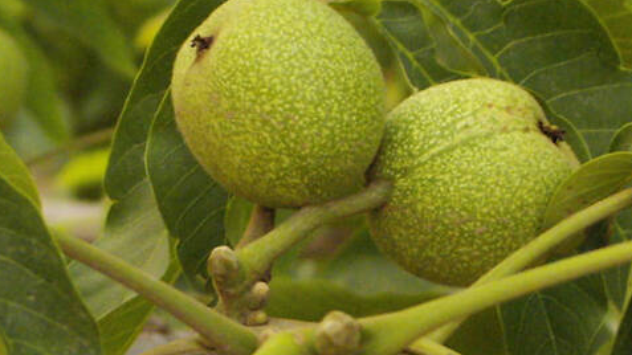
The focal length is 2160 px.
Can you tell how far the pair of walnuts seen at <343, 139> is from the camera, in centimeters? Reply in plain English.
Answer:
Seen from the camera, the pair of walnuts seen at <343, 139> lies at a depth of 45.2 centimeters.
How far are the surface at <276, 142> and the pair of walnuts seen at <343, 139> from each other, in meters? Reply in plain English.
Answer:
In the real scene, the surface at <276, 142> and the pair of walnuts seen at <343, 139> are separated by 0.015 meters, point to point.
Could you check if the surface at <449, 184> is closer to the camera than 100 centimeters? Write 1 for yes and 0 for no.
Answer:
1
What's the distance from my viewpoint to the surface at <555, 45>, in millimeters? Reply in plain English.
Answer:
The surface at <555, 45> is at a depth of 504 millimeters.
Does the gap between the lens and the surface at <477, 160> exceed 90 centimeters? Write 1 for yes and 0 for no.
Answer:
0
